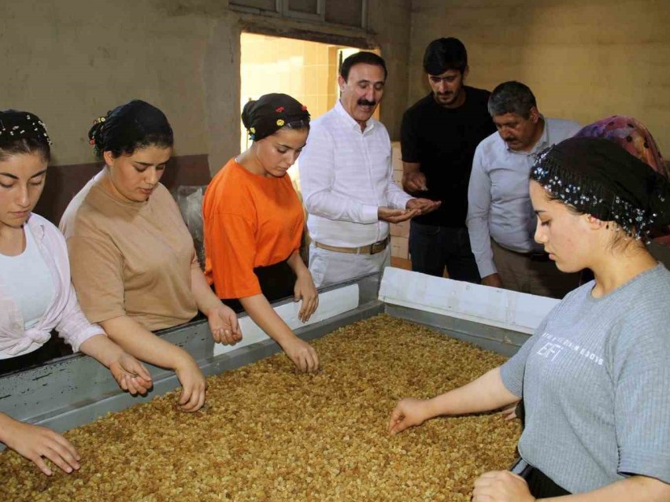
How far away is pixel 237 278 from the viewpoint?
1.95 meters

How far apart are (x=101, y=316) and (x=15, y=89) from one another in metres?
2.78

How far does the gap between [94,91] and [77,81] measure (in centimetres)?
12

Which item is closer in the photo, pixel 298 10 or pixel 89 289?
pixel 89 289

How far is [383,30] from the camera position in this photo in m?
6.21

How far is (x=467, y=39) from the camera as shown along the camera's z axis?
600 centimetres

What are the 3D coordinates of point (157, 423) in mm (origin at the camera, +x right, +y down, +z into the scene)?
(-485, 473, 1644)

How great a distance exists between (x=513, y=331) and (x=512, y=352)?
0.24 feet

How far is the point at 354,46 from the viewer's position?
5.96m

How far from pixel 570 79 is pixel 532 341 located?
483 centimetres

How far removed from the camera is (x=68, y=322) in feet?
5.28

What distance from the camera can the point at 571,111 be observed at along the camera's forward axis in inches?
214

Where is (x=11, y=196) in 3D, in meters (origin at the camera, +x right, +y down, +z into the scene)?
(-0.76, -0.13, 1.42)

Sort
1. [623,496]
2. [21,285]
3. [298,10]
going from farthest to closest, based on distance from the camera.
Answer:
[298,10] > [21,285] > [623,496]

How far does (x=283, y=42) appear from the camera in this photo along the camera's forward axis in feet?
22.0

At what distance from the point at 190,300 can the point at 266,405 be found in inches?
16.8

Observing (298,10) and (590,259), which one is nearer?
(590,259)

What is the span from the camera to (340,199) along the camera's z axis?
258cm

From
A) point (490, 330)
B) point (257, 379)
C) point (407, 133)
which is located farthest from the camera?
point (407, 133)

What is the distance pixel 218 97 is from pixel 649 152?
149 inches

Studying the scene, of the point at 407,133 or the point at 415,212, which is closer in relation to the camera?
the point at 415,212

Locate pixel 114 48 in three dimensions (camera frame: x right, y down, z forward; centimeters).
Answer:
(-152, -140, 416)

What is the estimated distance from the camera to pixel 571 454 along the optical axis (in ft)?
3.57
